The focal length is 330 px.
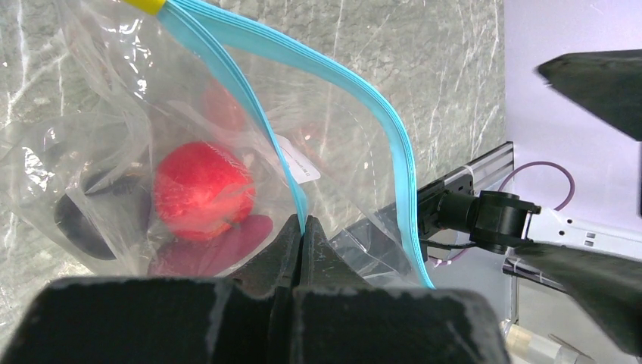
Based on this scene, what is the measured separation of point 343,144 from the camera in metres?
0.424

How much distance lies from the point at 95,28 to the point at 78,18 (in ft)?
0.037

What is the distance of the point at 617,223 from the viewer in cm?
61.9

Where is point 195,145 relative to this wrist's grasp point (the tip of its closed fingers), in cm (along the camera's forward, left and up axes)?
(10.8, 9.2, 4.7)

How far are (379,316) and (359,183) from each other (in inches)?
16.61

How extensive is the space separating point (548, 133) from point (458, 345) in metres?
0.785

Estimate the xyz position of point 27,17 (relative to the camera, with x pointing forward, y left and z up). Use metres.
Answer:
(0.230, 0.207, 0.118)

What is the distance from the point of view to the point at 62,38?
242 millimetres

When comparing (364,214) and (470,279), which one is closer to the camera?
(364,214)

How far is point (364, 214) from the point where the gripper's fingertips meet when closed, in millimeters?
324

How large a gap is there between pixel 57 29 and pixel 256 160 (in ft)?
0.570

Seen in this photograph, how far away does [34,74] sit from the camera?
0.236 m

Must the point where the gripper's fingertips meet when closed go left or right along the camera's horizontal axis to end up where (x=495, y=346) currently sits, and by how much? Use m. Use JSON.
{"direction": "right", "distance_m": 0.023}

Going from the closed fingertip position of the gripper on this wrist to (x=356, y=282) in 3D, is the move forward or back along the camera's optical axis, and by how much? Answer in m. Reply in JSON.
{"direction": "back", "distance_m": 0.072}

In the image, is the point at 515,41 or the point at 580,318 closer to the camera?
the point at 515,41

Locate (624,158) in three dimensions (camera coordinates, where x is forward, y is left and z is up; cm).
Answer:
(57.7, -54.4, 4.6)

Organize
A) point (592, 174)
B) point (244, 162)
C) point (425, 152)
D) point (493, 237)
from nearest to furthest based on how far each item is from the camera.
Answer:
point (244, 162)
point (493, 237)
point (425, 152)
point (592, 174)

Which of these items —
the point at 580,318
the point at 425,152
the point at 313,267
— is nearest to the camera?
the point at 313,267

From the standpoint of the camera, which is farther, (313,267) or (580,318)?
(580,318)

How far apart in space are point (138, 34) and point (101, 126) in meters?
0.081

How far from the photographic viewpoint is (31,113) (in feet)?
0.778

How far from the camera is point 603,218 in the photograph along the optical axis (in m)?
0.634

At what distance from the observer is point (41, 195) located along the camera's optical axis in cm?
24.5

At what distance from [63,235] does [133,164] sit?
0.248ft

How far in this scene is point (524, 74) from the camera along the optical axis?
655 mm

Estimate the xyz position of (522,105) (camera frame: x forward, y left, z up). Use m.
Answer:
(0.679, -0.424, 0.164)

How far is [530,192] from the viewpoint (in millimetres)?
728
